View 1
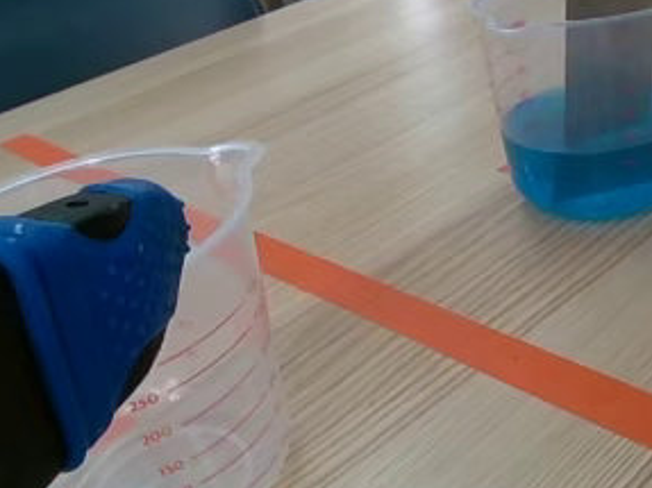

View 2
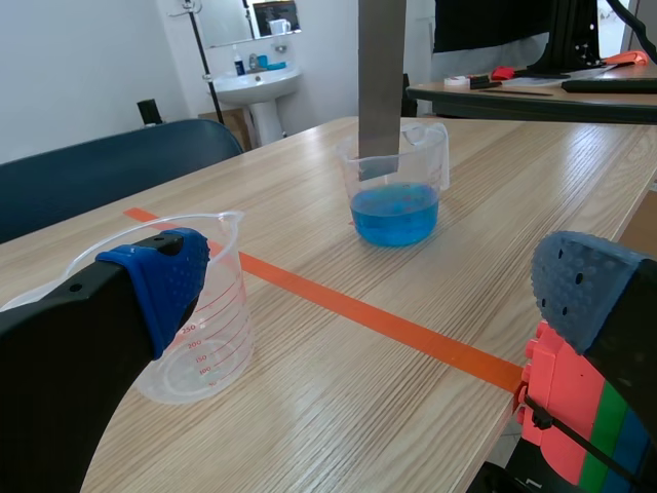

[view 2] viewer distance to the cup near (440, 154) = 32.9 cm
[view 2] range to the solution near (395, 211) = 33.4 cm
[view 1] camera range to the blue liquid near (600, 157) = 32.7 cm
